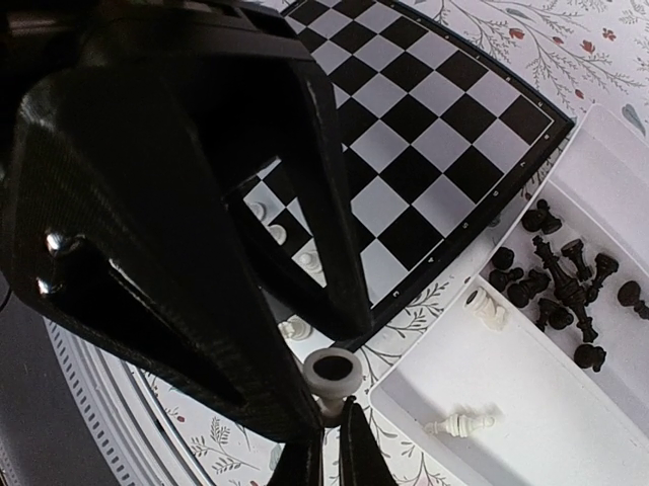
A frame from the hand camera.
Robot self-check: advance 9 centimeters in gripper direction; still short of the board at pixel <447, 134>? yep
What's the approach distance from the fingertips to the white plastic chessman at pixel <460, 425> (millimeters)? about 62 millimeters
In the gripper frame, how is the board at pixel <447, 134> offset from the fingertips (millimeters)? right 86 millimeters, up 59 millimeters, forward 177 millimeters
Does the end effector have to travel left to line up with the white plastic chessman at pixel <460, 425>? nope
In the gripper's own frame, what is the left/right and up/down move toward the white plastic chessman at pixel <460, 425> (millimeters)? right 88 millimeters, down 106 millimeters
